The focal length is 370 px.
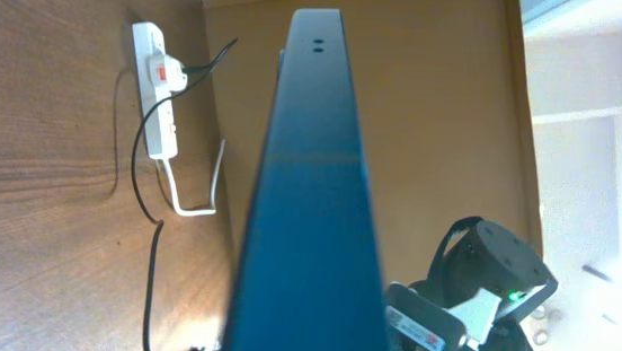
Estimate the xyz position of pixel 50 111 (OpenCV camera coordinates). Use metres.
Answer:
(-0.258, -0.064, 0.362)

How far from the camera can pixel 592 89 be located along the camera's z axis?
209.1cm

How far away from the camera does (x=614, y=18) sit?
1790 mm

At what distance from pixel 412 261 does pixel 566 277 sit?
201.2 cm

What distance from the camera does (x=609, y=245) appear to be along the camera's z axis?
2.291 m

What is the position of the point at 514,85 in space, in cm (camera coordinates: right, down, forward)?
(50.5, -22.4, 88.8)

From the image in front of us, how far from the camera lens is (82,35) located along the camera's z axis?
1.396ft

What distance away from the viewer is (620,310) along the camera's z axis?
2.211m

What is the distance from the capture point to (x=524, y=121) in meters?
0.881

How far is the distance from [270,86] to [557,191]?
7.186 feet

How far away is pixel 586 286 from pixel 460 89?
220.5cm

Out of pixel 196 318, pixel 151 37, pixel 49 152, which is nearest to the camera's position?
pixel 49 152

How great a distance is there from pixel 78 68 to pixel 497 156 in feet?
2.903

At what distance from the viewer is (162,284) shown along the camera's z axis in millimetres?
560

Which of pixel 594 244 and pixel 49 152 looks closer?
pixel 49 152

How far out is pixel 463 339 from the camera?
0.585 ft

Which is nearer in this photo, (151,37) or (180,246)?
(151,37)

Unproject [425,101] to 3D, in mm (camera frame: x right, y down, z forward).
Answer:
(287, -187, 907)

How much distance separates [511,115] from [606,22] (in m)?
1.549

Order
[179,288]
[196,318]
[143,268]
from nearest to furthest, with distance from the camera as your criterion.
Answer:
1. [143,268]
2. [179,288]
3. [196,318]

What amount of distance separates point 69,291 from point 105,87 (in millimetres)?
246

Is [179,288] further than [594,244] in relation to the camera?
No

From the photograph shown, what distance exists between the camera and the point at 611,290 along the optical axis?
2.279 meters
